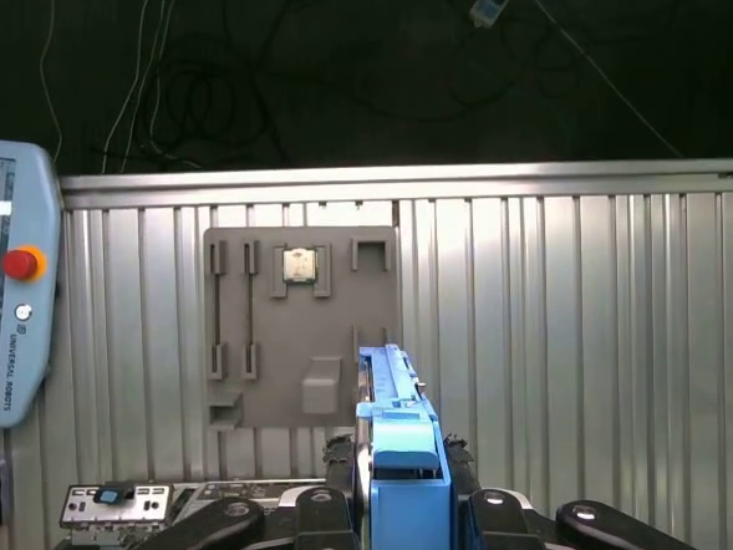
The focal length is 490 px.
Input: What is the distance between the camera and the small chip at [299, 263] (inches)? Leave out the unit.
Output: 20.3
Input: What's the 3D distance point [701, 406] to the small chip at [299, 263] (inches)? Leave out the unit.
Output: 18.6
Input: what is distance between the ribbed metal table at [556, 344] and the grey fixture plate at [301, 330]
I need it in inches. Leave out the unit.
Output: 11.0
